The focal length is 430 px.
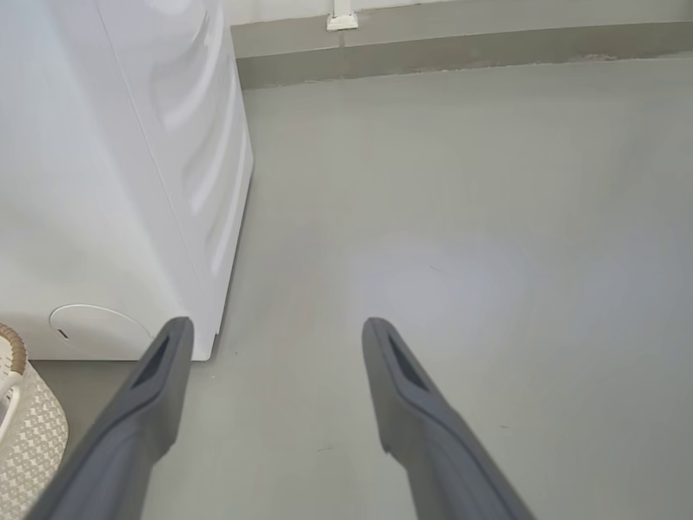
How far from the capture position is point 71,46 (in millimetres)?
213

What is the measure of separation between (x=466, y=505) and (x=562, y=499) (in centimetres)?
39.5

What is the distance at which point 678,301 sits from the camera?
536 millimetres

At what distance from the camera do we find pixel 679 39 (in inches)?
38.24

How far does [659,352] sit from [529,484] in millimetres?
208

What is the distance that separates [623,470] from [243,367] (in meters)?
0.36

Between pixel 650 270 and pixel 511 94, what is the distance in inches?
18.59

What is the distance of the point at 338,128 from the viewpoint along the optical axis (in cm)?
84.3

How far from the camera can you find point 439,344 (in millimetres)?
497

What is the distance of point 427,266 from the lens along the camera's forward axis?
1.901 ft

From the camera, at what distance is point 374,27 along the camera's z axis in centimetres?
102.5

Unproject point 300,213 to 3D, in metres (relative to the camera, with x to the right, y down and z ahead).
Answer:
(-0.071, -0.072, 0.665)

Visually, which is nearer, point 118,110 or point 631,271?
point 118,110

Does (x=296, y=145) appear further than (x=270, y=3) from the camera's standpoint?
No

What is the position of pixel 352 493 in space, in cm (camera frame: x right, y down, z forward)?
(0.5, 20.4, 38.6)

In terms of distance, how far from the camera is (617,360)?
0.48 meters
